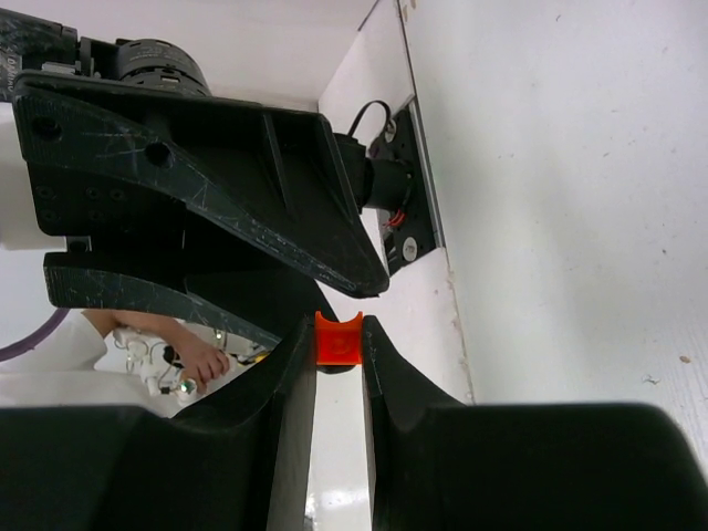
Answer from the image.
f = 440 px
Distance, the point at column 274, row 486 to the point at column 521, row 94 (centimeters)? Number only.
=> 41.6
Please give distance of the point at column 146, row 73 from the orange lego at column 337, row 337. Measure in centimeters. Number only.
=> 16.2
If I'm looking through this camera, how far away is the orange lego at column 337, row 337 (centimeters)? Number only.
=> 13.7
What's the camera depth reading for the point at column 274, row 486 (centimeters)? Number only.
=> 6.7
